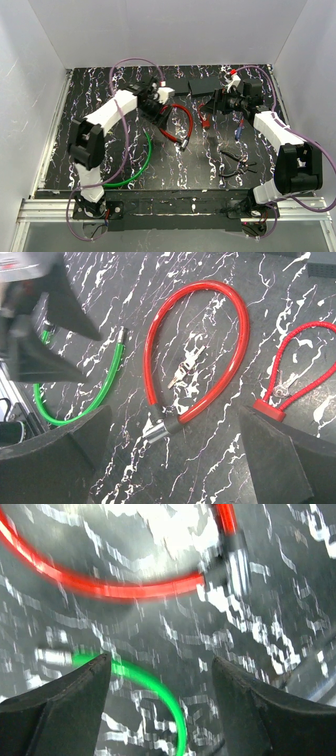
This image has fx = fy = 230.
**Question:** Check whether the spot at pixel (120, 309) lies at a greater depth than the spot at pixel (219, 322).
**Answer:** Yes.

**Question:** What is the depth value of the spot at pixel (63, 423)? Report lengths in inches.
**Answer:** 19.1 inches.

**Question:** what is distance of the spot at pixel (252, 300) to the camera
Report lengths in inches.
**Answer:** 11.7 inches.

